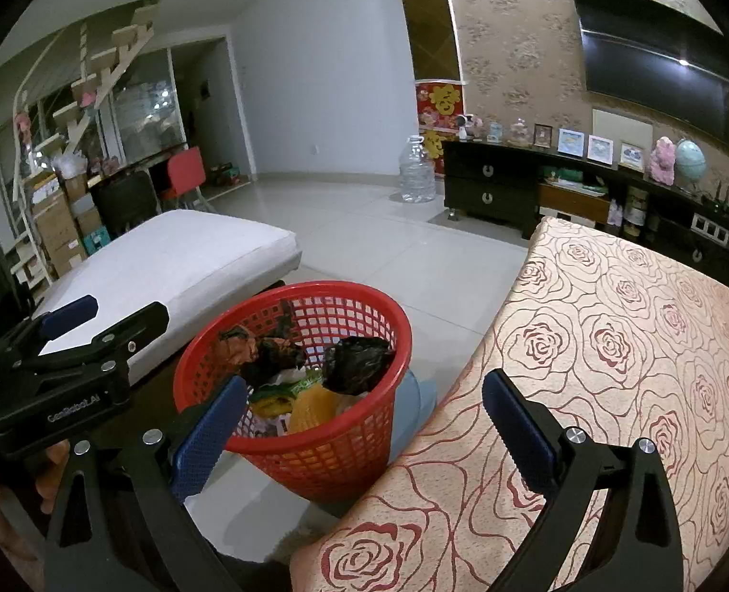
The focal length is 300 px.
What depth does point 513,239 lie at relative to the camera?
1283 mm

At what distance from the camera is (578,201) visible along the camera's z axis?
3.412 feet

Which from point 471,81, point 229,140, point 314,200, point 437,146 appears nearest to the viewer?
point 471,81

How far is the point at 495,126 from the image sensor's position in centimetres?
118.6

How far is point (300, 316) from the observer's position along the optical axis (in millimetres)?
333

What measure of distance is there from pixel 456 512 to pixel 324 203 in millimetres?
2098

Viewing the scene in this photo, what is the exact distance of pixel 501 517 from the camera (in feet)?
0.494

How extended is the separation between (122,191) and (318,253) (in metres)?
1.680

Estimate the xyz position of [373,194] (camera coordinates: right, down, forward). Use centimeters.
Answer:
(6.7, -74.8, 208.3)

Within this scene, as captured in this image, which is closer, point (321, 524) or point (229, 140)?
point (321, 524)

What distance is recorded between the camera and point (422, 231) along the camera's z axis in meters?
1.457

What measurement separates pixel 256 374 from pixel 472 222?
4.797ft

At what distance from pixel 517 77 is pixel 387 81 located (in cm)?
92.1

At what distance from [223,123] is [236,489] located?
167.72 inches

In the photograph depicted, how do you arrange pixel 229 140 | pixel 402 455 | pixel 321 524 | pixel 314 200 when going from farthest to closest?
pixel 229 140, pixel 314 200, pixel 321 524, pixel 402 455

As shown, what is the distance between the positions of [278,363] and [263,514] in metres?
0.456

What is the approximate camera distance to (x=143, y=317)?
0.123m

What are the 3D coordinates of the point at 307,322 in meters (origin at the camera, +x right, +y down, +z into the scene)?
(-0.066, 0.031, 0.334)

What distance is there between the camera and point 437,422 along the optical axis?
229mm

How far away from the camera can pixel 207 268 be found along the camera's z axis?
0.470 metres

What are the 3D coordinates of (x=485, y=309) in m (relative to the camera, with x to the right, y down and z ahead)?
(0.405, 0.045, 0.933)

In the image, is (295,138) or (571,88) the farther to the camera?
(295,138)

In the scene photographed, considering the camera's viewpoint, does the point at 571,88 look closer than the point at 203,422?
No
